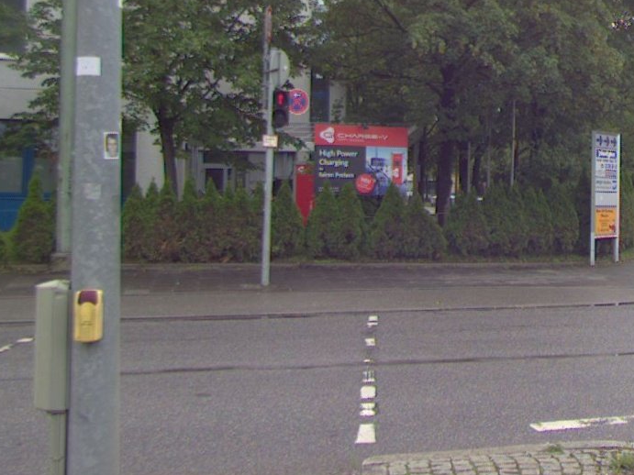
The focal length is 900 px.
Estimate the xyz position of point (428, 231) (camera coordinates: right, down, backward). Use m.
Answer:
(2.27, -0.10, -18.30)

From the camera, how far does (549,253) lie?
18744 mm

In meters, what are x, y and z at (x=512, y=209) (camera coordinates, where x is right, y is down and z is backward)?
(4.09, -0.54, -18.64)

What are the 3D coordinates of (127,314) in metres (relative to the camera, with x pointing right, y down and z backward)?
(-2.32, 0.93, -12.47)

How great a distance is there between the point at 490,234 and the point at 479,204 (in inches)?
24.7

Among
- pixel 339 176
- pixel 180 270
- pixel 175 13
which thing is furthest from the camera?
pixel 339 176

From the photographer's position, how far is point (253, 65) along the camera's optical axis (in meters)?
18.1

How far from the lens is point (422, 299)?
531 inches

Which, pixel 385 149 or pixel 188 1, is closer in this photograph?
pixel 188 1

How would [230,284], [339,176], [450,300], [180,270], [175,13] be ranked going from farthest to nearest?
[339,176]
[175,13]
[180,270]
[230,284]
[450,300]

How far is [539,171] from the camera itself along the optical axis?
2141 cm

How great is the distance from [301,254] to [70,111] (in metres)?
14.4

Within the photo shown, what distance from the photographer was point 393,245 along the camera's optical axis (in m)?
18.6

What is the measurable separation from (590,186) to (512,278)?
470cm

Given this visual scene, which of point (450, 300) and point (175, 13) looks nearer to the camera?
point (450, 300)

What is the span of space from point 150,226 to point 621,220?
34.6 ft

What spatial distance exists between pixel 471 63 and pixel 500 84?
1014 millimetres

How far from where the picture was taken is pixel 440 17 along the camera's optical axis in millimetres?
17401

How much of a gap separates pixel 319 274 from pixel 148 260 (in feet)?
11.4

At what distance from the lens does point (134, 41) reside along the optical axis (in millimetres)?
18034

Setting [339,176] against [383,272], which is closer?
[383,272]

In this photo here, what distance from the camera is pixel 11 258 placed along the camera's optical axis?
17.6 m

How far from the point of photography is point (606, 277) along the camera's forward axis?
52.1 feet
